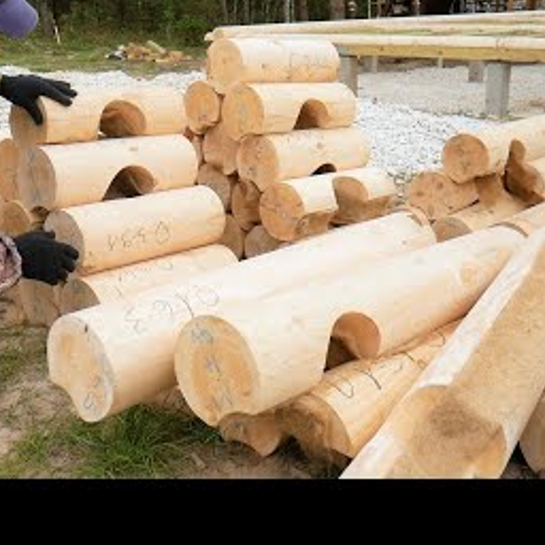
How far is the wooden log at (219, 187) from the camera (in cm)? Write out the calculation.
Endpoints: (198, 169), (232, 201)
Physical size ≈ 29.3 cm
Size in the image = √((232 − 198)² + (201 − 169)²) = 47 px
Focal length ≈ 760 px
Distance from the camera = focal length × physical size / size in the image = 760 × 29.3 / 47 = 473.8 cm
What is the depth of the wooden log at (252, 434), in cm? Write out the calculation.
Endpoints: (220, 435), (284, 431)
Physical size ≈ 22.3 cm
Size in the image = √((284 − 220)² + (435 − 431)²) = 64 px
Distance from the camera = focal length × physical size / size in the image = 760 × 22.3 / 64 = 264.8 cm
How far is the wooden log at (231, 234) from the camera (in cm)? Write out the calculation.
Endpoints: (228, 214), (240, 259)
Physical size ≈ 29.7 cm
Size in the image = √((240 − 228)² + (259 − 214)²) = 47 px
Distance from the camera = focal length × physical size / size in the image = 760 × 29.7 / 47 = 480.3 cm
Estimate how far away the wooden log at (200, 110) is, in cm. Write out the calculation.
Endpoints: (202, 80), (202, 134)
Physical size ≈ 33.2 cm
Size in the image = 134 − 80 = 54 px
Distance from the camera = focal length × physical size / size in the image = 760 × 33.2 / 54 = 467.3 cm
